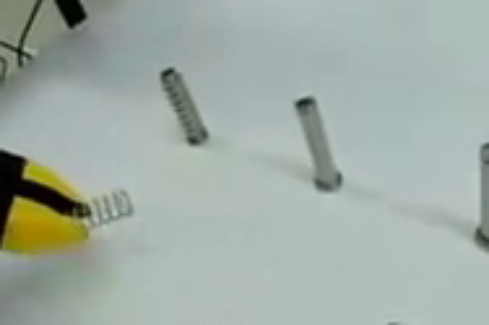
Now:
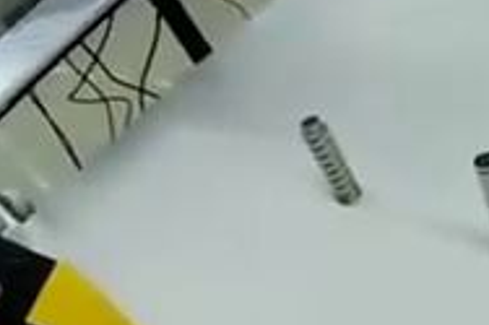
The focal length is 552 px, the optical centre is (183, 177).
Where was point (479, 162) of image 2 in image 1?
[299, 104]
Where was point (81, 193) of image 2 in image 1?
out of view
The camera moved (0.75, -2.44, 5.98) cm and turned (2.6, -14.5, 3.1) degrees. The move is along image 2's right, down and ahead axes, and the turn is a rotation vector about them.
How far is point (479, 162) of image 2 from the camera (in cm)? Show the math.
Same point in image 1: (299, 104)
Lens distortion: too large to triangulate
Depth ≈ 20.1 cm
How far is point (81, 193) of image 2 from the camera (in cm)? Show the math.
Same point in image 1: out of view, so can't triangulate
Depth ≈ 56.8 cm
